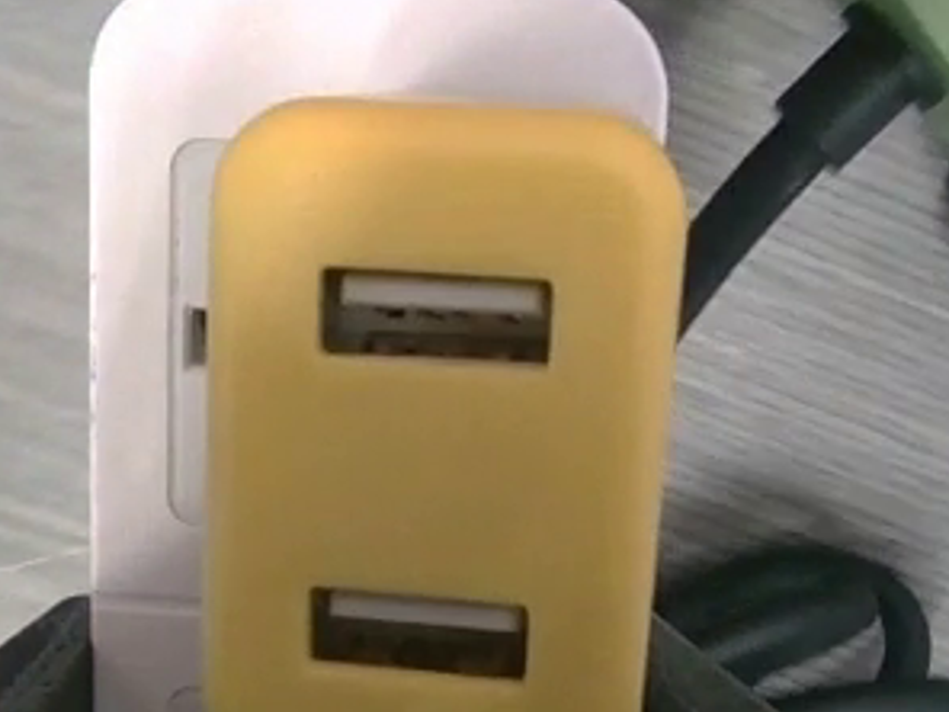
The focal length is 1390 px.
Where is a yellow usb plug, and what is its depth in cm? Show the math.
Position in the image: (447, 251)
Edges: (213, 443), (661, 466)
Apparent span = sqrt((661 - 213)^2 + (466 - 443)^2) = 449 px
Real span ≈ 3.2 cm
Depth = focal length * real span / apparent span = 1390 * 3.2 / 449 = 9.9 cm
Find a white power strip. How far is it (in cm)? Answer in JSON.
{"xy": [229, 43], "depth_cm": 11.5}
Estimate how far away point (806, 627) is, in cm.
21.4
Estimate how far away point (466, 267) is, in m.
0.095
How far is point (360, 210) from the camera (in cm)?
9.5
